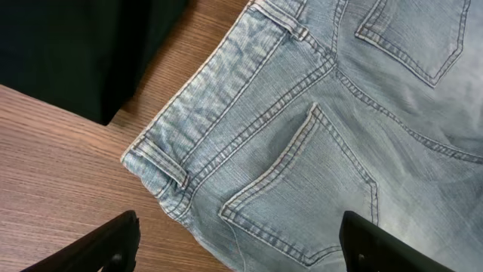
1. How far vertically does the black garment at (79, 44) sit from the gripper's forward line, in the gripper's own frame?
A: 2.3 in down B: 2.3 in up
B
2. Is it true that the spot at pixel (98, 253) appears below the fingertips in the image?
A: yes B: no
A
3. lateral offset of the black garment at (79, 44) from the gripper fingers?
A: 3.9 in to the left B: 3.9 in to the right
A
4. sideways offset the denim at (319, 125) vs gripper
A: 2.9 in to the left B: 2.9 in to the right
B
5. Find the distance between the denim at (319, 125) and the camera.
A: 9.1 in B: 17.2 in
A
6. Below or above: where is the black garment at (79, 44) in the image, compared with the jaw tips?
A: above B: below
A
